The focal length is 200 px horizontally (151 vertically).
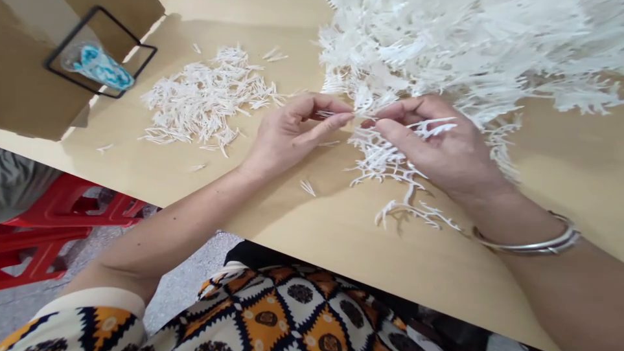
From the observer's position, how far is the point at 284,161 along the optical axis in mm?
214

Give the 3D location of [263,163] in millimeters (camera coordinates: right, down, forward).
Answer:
(-52, -17, 210)

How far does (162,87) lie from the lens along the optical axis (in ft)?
0.908

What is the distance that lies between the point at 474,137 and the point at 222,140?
0.272 metres

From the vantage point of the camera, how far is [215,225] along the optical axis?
224mm

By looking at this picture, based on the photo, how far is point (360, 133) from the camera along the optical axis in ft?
0.847

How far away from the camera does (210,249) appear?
0.963 metres

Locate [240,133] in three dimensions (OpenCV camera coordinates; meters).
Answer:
(-0.104, -0.080, 0.276)

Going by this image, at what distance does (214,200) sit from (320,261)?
0.520 feet

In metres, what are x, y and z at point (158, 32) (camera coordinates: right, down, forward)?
(-0.281, -0.353, 0.297)

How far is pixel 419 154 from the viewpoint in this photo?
0.206m

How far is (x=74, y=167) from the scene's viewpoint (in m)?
0.251

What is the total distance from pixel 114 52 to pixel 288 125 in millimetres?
392

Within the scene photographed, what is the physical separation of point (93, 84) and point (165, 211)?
1.111ft

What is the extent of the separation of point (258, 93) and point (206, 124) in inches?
3.96

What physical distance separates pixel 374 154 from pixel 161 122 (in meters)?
0.312

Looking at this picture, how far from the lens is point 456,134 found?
8.39 inches

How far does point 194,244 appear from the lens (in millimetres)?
221
